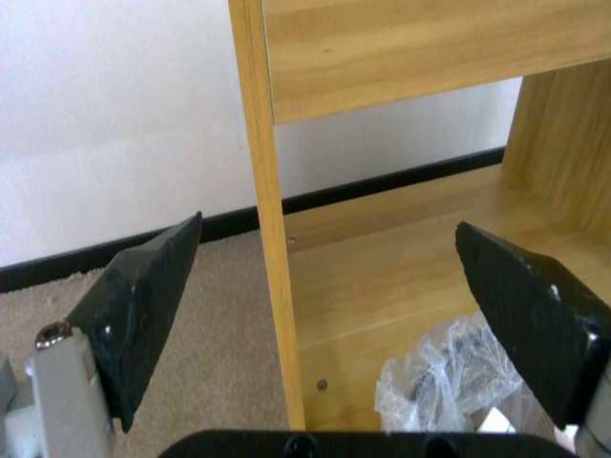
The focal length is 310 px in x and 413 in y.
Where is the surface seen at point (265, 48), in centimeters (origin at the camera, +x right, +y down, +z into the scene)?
(-2.1, -7.5, 17.0)

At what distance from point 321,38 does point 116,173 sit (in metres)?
0.624

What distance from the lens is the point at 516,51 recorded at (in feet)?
0.659

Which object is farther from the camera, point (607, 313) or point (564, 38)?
point (564, 38)

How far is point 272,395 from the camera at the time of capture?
19.42 inches

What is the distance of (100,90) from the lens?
1.903 feet

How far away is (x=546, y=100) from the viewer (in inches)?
22.17

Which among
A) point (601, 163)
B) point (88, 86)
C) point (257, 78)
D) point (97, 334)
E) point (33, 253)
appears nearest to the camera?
point (97, 334)

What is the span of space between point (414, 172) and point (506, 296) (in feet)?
2.487

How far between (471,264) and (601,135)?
58.1cm

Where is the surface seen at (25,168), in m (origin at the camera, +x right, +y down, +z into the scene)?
(-0.557, -0.091, 0.611)

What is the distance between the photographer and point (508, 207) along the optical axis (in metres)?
0.621

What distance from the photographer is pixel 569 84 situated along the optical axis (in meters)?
0.522

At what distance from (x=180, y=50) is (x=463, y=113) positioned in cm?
66.4

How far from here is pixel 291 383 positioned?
297 millimetres

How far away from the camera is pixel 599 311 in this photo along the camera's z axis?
0.072 m

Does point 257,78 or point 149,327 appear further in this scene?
point 257,78

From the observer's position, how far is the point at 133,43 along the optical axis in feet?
1.835

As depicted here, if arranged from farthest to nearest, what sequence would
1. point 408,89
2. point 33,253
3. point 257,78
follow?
1. point 33,253
2. point 408,89
3. point 257,78

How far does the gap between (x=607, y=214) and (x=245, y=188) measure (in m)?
0.679

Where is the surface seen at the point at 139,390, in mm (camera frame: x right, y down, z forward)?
(-43, 31, 80)

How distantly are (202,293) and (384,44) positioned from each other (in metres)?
0.560

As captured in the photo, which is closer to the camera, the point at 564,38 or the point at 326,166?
the point at 564,38
